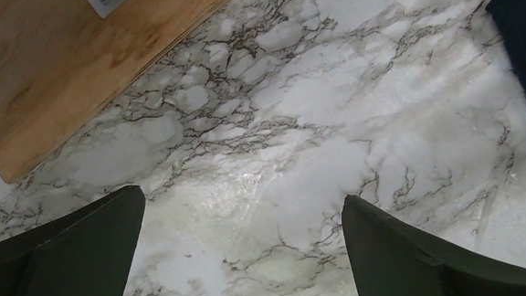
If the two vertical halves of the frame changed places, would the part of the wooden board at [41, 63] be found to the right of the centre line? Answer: yes
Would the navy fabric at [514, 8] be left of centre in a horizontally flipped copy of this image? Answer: yes
